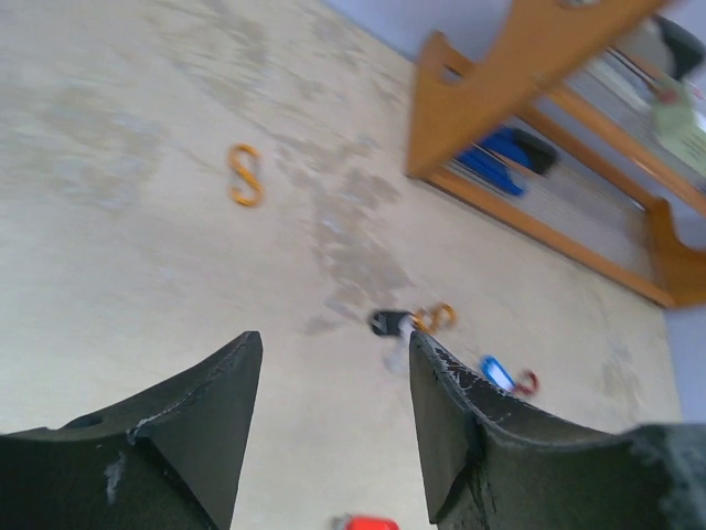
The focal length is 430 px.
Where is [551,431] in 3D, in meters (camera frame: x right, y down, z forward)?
(0.029, 0.025, 0.065)

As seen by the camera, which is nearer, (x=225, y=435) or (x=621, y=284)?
(x=225, y=435)

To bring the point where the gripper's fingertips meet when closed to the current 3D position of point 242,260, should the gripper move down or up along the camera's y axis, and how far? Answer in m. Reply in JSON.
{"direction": "up", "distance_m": 0.031}

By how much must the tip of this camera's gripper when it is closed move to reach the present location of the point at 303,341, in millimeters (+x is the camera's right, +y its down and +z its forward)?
(-33, 30, 173)

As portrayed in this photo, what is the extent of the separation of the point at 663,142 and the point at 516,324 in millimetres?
221

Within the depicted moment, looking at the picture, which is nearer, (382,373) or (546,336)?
(382,373)

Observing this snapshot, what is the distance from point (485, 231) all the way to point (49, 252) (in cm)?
39.4

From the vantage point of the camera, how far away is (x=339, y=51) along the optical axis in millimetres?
432

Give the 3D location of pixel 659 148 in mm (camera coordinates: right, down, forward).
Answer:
(284, -114, 401)

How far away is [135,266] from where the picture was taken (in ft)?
0.900

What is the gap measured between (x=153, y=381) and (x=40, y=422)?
0.190 ft

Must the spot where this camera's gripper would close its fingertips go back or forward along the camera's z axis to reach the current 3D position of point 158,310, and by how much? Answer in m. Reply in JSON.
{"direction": "forward", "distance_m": 0.126}

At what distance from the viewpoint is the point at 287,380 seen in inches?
12.05

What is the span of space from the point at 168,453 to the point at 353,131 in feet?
1.235

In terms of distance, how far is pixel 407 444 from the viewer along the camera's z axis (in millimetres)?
343

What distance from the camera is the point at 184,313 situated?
0.282 metres

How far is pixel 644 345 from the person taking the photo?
589mm

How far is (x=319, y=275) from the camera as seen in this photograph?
13.58 inches

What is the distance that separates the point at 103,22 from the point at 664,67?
1.506ft

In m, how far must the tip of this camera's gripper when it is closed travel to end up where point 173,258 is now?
0.185

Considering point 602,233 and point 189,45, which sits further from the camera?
point 602,233

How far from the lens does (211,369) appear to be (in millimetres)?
104

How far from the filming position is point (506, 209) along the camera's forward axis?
18.43 inches

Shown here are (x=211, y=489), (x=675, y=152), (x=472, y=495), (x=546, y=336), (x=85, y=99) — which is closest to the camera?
(x=472, y=495)

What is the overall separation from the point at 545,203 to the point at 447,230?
192 millimetres

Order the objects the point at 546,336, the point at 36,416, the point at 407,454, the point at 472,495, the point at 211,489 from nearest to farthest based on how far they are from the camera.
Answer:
the point at 472,495
the point at 211,489
the point at 36,416
the point at 407,454
the point at 546,336

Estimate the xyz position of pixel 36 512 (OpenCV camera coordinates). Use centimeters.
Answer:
(-3.6, 2.7, 4.8)
